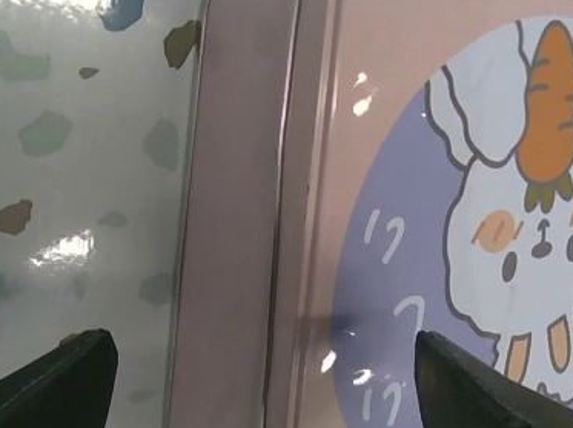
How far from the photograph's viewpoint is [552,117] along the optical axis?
7.25 inches

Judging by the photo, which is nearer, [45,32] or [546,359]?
[45,32]

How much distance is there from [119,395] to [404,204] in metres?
0.110

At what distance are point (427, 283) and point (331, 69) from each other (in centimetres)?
6.7

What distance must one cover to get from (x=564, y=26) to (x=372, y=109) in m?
0.077

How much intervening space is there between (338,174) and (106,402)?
77mm

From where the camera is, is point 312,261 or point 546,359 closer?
point 312,261

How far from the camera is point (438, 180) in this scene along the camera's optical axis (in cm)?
16.3

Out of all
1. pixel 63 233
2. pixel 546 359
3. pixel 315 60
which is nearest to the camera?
pixel 315 60

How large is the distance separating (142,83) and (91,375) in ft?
0.277

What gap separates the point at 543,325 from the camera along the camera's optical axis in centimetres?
19.9

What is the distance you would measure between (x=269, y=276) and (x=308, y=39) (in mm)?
59

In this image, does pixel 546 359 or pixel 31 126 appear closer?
pixel 31 126

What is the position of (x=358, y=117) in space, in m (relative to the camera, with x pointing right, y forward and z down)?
(0.017, 0.145, -0.023)

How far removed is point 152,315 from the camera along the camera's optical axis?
0.633ft

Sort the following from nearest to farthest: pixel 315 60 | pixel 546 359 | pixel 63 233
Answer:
pixel 315 60, pixel 63 233, pixel 546 359

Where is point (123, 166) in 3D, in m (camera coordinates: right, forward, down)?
(-0.047, 0.175, -0.014)

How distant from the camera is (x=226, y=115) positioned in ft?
0.554

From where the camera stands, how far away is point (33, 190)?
0.160 meters

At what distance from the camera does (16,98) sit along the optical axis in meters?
0.152

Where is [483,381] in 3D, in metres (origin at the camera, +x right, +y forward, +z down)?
(0.035, 0.105, 0.030)

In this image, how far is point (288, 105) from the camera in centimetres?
14.5

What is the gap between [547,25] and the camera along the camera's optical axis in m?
0.175
